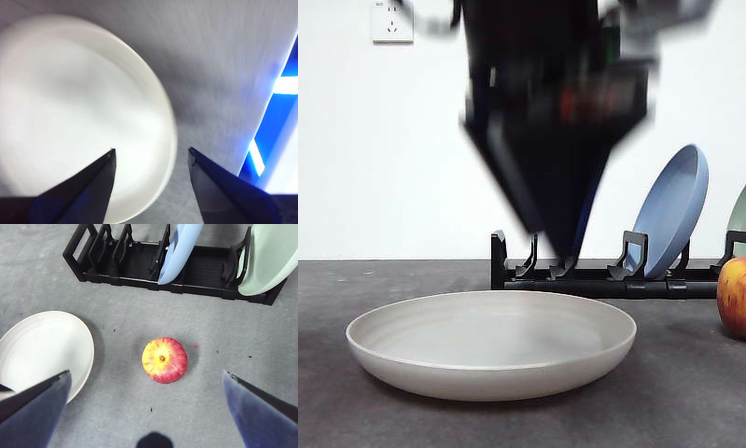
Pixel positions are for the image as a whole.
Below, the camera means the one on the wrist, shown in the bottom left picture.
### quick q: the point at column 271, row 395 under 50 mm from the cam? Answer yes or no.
No.

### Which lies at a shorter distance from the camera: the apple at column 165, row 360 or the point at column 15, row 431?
point at column 15, row 431

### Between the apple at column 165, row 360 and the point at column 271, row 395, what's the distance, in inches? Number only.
9

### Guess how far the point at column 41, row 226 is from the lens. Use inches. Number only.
24

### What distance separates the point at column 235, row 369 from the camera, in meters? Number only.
0.37

